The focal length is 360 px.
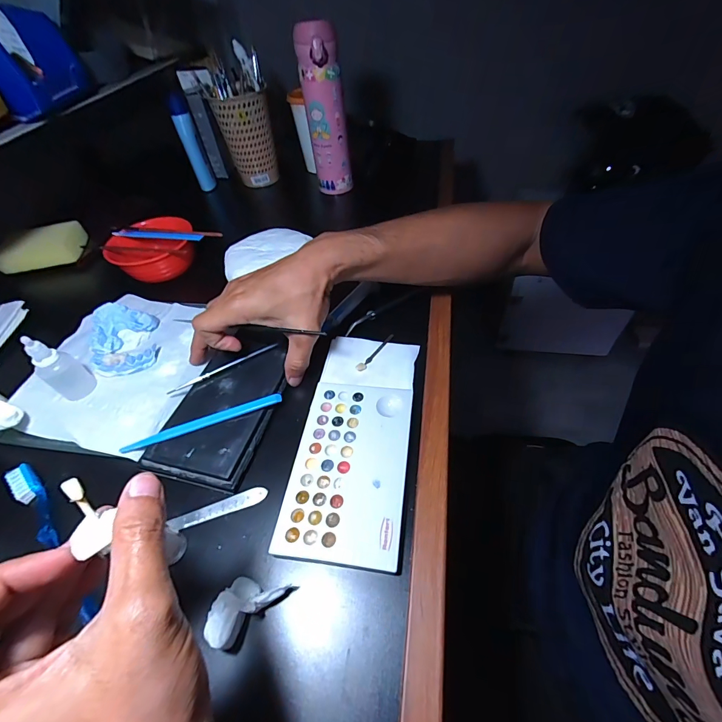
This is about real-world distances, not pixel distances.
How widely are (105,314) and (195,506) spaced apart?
10.20 inches

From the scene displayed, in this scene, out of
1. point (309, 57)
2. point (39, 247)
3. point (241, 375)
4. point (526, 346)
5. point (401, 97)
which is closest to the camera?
point (241, 375)

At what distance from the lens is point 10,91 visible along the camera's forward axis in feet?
1.31

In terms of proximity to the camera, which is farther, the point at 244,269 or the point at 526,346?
the point at 526,346

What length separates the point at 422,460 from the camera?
1.003 ft

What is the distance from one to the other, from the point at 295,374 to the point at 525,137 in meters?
0.94

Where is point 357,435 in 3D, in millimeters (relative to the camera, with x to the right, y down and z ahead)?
(-2, 65, 320)

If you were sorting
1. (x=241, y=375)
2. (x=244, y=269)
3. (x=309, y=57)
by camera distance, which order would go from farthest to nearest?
(x=309, y=57) > (x=244, y=269) > (x=241, y=375)

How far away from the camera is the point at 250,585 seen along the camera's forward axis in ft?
0.84

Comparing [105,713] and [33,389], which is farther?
[33,389]

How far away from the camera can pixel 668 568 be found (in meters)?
0.26

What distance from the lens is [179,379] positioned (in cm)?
38.2

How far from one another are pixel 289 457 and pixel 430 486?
0.415 ft

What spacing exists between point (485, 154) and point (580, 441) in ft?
2.90

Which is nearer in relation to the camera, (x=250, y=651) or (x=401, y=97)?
(x=250, y=651)

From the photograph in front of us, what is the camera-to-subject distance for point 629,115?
31.55 inches

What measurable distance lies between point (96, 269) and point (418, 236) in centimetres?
50.4

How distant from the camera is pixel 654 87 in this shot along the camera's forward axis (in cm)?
73.3

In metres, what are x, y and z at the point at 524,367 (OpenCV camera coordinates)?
(0.578, 0.024, 1.261)

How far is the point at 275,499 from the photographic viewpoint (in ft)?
0.99

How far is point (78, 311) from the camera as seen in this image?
58.3 cm

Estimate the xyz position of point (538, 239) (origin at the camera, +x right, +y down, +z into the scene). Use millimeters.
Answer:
(178, -122, 354)

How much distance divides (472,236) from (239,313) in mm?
235
